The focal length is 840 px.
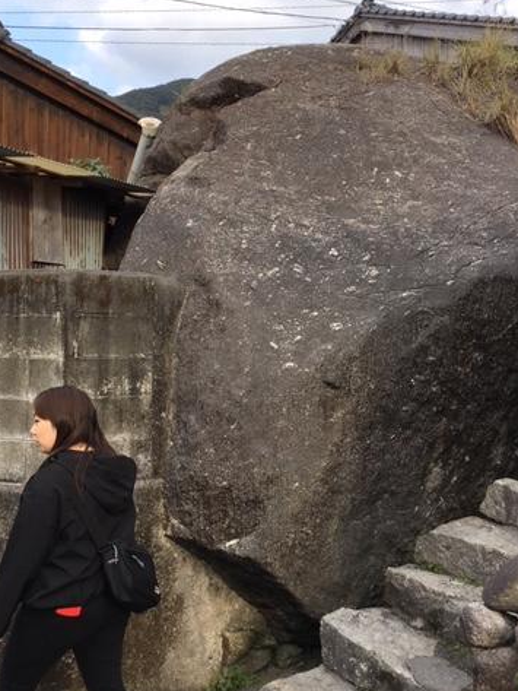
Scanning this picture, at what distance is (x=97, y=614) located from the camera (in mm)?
3420

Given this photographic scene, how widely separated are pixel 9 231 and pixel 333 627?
7.56 metres

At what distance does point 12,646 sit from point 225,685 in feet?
7.29

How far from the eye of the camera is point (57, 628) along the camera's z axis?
3.39 metres

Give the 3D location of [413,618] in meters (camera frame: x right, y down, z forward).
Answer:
(0.88, 1.56, 4.79)

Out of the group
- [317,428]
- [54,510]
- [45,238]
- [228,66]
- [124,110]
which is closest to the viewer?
[54,510]

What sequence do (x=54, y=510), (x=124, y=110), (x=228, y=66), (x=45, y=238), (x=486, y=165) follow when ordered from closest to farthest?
(x=54, y=510) < (x=486, y=165) < (x=228, y=66) < (x=45, y=238) < (x=124, y=110)

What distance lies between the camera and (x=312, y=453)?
16.0ft

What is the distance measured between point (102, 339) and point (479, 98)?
3.54 meters

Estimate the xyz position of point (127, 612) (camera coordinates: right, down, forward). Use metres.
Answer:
(-0.56, 1.13, 3.56)

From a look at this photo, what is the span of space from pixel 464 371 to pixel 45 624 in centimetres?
289

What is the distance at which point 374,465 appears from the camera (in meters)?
4.95

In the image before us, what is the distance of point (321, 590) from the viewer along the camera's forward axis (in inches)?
195

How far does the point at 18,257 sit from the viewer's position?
10.8 meters

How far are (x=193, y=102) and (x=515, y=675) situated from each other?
5287 millimetres

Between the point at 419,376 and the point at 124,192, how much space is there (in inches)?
290

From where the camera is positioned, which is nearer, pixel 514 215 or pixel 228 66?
pixel 514 215

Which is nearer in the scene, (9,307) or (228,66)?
(9,307)

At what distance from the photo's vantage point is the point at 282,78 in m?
6.63

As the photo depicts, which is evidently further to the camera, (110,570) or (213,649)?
(213,649)

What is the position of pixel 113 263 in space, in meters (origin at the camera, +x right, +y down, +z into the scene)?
(-2.19, -1.22, 12.69)

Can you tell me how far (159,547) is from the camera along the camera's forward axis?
5.21m

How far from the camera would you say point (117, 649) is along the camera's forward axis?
3.54m
